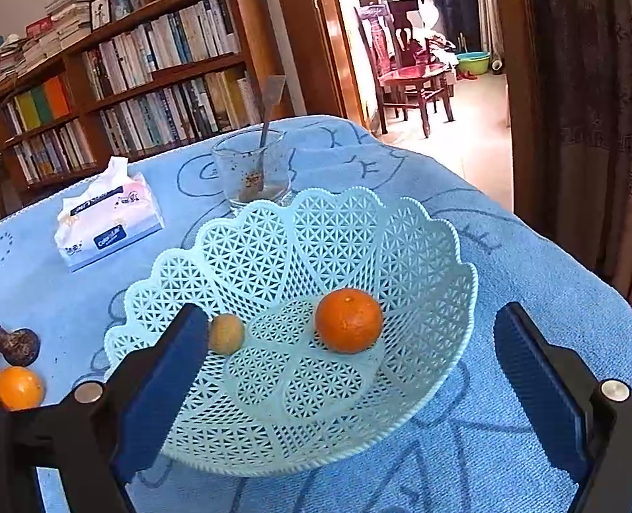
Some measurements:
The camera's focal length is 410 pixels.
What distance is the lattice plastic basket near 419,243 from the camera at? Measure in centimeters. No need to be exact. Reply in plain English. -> Seen from the camera, the lattice plastic basket near 419,243 lies at a depth of 25 cm.
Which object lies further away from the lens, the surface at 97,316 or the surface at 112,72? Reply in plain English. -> Comparing the surface at 97,316 with the surface at 112,72, the object at greater depth is the surface at 112,72.
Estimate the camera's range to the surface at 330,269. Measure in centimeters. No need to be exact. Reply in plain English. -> Measured from the camera, the surface at 330,269 is 30 cm away.
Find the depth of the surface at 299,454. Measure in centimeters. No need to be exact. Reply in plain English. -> The camera is separated from the surface at 299,454 by 18 cm.
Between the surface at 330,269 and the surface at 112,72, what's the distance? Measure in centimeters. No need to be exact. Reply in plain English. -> The vector from the surface at 330,269 to the surface at 112,72 has a length of 150 cm.
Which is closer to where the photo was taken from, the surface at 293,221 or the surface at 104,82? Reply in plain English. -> Comparing the surface at 293,221 and the surface at 104,82, the smaller distance from the camera belongs to the surface at 293,221.
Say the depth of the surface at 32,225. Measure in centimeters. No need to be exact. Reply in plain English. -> Judging by eye, the surface at 32,225 is 50 cm from the camera.
